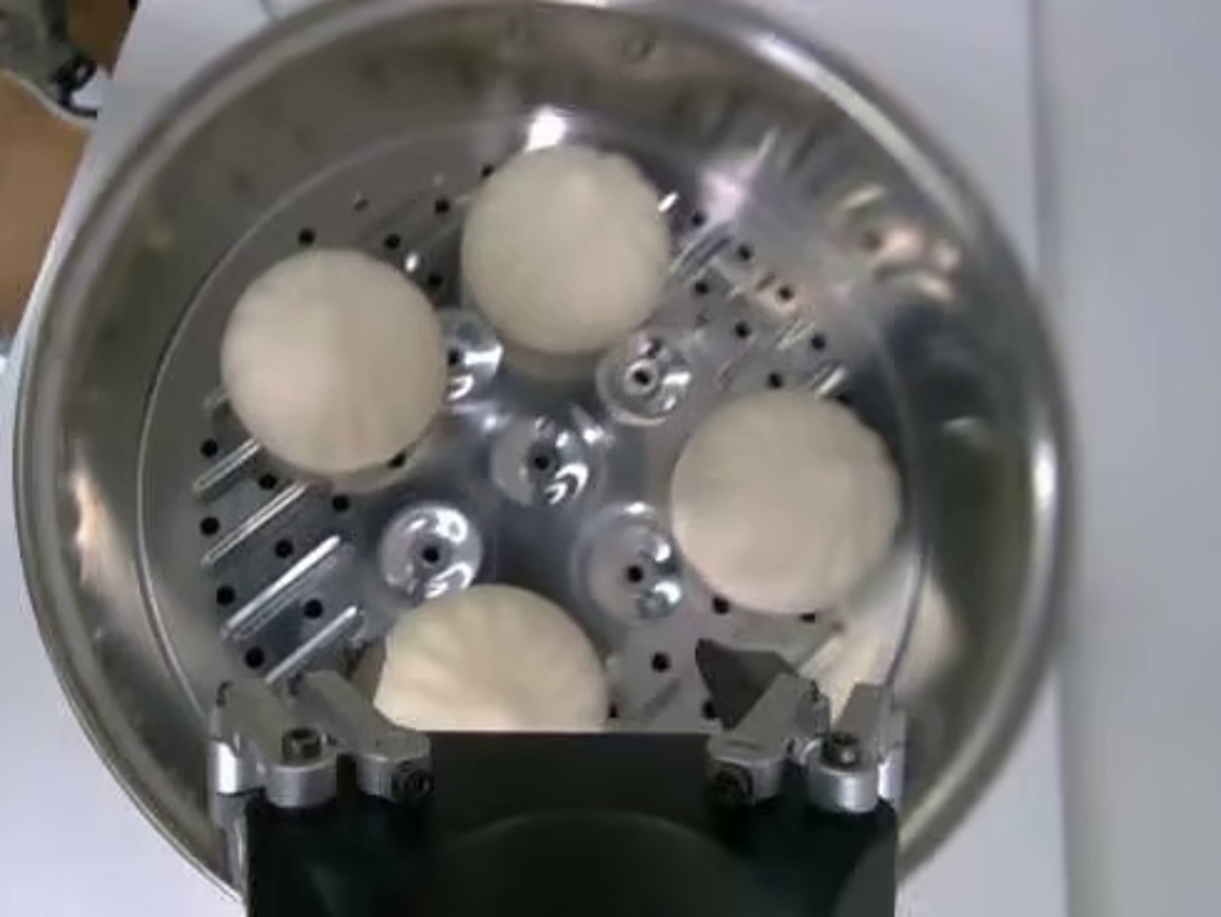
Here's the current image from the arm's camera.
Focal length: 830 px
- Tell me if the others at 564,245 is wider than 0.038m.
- Yes.
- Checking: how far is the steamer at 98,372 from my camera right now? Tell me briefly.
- The estimated depth of the steamer at 98,372 from the camera is 0.247m.
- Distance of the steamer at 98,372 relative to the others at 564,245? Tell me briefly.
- Measured in 3D, the distance from the others at 564,245 to the steamer at 98,372 is 0.152m.
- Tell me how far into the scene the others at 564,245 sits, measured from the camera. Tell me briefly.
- Measured from the camera, the others at 564,245 is 0.278m away.
